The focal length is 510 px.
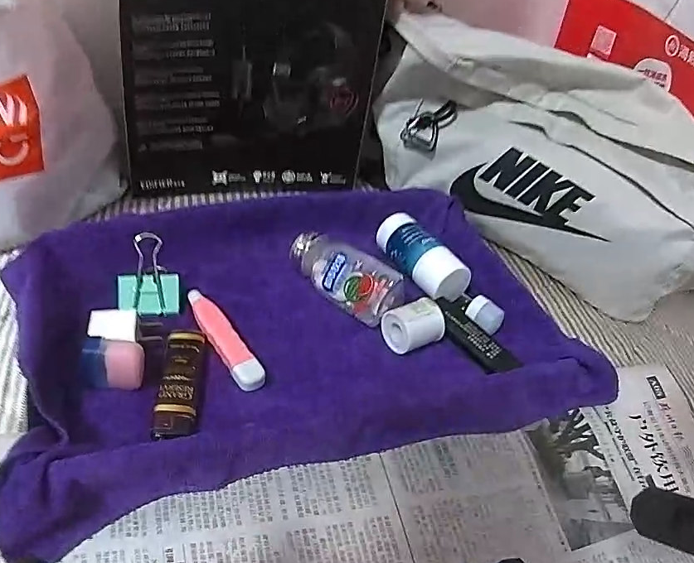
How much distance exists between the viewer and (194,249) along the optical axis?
375 millimetres

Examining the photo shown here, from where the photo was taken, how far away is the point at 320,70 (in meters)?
0.414

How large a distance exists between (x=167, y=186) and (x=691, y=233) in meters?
0.457

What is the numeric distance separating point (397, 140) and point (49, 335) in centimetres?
34.4

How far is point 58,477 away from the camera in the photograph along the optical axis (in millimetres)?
189

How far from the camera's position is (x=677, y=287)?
0.402m

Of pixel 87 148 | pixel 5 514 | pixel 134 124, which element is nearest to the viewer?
pixel 5 514

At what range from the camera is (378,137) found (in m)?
0.502

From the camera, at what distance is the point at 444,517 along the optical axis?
24.8cm

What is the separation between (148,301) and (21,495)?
0.537ft

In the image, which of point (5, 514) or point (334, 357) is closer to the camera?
point (5, 514)

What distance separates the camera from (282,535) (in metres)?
0.225

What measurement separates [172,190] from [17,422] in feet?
0.866

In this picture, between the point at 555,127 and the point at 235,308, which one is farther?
the point at 555,127

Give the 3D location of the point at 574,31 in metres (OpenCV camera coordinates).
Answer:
(0.261, -0.301, 0.493)

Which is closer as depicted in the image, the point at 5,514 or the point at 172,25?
the point at 5,514

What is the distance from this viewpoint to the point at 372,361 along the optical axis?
32.1 centimetres

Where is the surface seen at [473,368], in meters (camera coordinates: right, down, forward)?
(0.085, 0.055, 0.333)

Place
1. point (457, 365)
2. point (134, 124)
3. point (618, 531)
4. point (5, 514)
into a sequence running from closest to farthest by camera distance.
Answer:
point (5, 514), point (618, 531), point (457, 365), point (134, 124)

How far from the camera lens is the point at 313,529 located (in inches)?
9.07

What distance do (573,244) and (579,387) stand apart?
14.6cm

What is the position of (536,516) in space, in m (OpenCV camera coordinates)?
(0.115, 0.127, 0.258)

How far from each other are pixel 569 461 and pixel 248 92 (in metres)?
0.371
